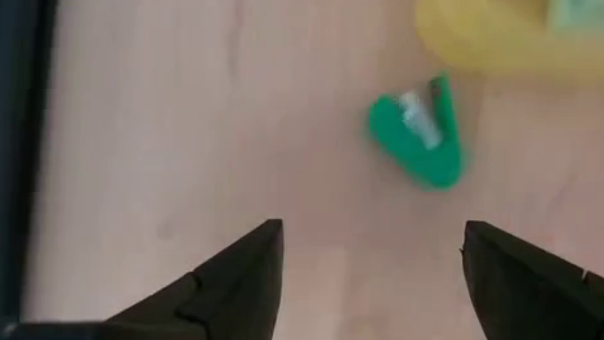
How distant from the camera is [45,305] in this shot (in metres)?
0.15

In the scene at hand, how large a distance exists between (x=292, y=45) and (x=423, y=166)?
62 millimetres

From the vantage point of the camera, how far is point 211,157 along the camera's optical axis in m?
0.15

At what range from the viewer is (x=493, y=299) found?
0.09m

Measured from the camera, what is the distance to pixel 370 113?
14.4 cm

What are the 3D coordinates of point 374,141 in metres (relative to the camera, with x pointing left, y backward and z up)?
(-0.026, -0.146, 0.010)

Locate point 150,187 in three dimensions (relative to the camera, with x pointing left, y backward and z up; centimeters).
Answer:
(5.1, -14.6, -0.6)

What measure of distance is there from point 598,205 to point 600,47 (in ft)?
0.19

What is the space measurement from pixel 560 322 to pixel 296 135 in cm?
9.9

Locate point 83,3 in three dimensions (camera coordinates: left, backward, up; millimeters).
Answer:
(72, -141, 55)

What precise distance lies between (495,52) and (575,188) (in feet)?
0.20

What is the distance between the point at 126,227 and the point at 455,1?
0.456ft

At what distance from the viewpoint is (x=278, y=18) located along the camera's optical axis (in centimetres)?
14.3

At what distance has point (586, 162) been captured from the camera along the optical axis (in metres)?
0.15

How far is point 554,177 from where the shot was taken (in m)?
0.15

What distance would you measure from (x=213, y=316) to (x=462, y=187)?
11.2 centimetres

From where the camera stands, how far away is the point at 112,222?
0.481 feet

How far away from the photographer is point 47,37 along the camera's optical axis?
0.463ft
